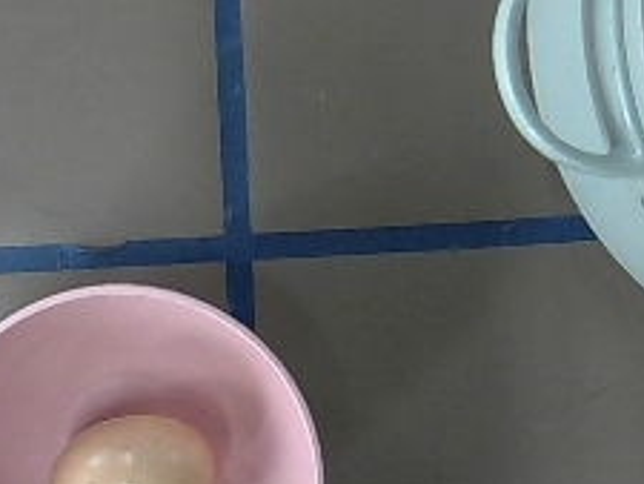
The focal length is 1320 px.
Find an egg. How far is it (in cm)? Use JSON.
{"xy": [138, 479], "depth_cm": 47.1}
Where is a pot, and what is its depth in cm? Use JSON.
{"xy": [611, 201], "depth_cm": 41.0}
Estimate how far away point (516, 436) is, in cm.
49.0
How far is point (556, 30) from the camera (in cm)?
39.0
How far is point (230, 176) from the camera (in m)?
0.48
